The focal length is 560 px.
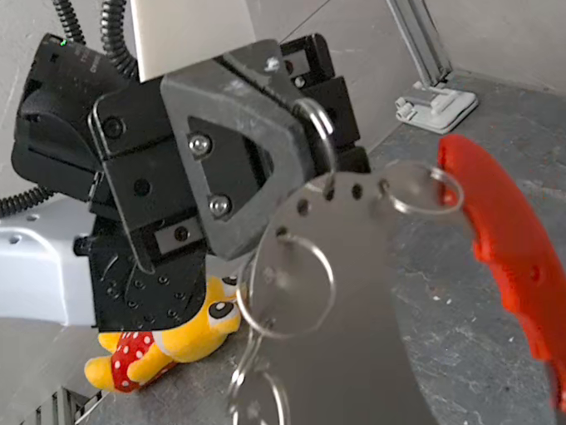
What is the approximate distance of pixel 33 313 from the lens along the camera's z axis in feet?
1.032

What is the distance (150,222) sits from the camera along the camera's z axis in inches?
8.26

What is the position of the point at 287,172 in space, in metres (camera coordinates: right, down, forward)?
(0.001, -0.010, 0.147)

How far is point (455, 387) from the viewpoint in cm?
48.7

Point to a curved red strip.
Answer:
(515, 264)

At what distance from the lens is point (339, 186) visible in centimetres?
14.0

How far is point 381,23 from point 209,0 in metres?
0.676

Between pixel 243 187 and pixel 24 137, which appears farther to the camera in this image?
pixel 24 137

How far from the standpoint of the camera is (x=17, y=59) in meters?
0.656

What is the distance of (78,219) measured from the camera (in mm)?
315

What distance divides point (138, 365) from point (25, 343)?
23.4 centimetres

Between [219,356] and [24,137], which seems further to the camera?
[219,356]

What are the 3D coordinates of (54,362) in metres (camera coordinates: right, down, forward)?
(-0.340, 0.206, 0.817)

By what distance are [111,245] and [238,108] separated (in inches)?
6.46

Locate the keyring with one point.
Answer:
(334, 289)

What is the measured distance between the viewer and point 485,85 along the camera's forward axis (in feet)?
2.478

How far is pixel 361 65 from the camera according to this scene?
843 millimetres

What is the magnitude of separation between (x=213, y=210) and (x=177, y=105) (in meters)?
0.037
